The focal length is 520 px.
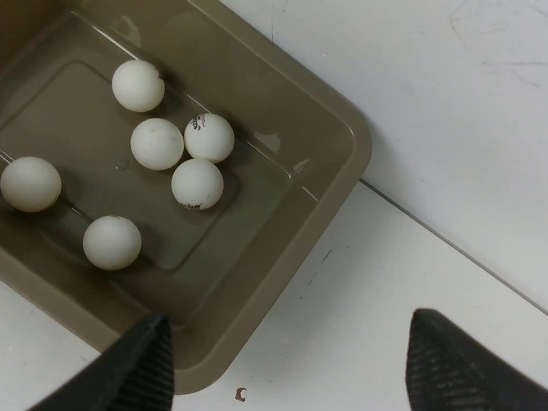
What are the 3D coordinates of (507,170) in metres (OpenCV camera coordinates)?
(0.156, -0.023, 0.348)

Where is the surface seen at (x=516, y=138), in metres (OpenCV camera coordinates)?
(0.149, -0.041, 0.319)

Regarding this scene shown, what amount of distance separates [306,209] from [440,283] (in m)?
0.163

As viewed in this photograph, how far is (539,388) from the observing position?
0.082 metres

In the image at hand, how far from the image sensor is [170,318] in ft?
1.314

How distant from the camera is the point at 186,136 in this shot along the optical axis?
1.355 ft

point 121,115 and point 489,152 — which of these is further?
point 121,115

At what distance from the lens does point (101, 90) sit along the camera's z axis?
1.437ft

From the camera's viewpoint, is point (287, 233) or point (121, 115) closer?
point (287, 233)

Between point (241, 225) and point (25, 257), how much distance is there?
0.552 ft

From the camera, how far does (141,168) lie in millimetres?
426

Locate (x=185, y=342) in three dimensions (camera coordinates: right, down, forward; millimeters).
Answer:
(-64, 99, 373)

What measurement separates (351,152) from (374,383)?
0.624 ft

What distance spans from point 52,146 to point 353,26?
0.253 metres

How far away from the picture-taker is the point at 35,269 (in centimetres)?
31.0

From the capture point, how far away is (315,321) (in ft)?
1.380

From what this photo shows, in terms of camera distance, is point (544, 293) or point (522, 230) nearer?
point (522, 230)

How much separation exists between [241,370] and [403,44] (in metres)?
0.261

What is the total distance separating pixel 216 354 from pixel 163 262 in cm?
12.1

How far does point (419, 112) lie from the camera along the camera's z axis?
351 mm

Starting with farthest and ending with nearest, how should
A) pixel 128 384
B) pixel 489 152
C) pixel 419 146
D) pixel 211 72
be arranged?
pixel 211 72
pixel 419 146
pixel 489 152
pixel 128 384

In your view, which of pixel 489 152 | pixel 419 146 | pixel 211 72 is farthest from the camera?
pixel 211 72

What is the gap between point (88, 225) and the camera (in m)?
0.406
